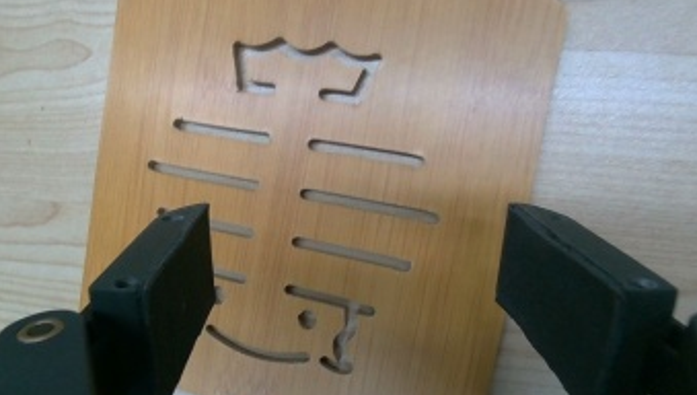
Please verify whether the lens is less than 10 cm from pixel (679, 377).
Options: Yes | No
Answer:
Yes
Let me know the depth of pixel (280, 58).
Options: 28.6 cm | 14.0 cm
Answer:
14.0 cm
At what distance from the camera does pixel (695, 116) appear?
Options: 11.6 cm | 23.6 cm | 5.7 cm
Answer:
11.6 cm
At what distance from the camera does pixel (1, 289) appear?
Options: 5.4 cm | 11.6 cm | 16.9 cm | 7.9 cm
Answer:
16.9 cm
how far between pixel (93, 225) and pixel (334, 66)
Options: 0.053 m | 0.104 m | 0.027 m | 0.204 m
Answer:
0.104 m
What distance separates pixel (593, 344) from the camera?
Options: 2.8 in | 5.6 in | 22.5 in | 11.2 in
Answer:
2.8 in
